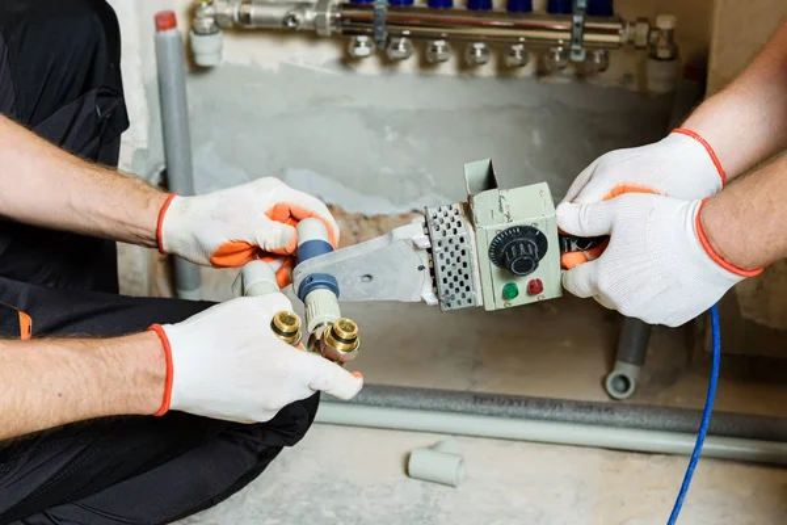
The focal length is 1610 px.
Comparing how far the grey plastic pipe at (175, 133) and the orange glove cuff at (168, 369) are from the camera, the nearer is the orange glove cuff.
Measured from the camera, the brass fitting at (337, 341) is 1.41 meters away.
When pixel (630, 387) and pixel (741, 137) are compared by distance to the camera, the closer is pixel (741, 137).
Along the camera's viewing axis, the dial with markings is 1.45 meters out.
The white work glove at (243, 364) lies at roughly 1.43 meters from the camera.
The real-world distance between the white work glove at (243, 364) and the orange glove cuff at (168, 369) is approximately 0.07 meters.
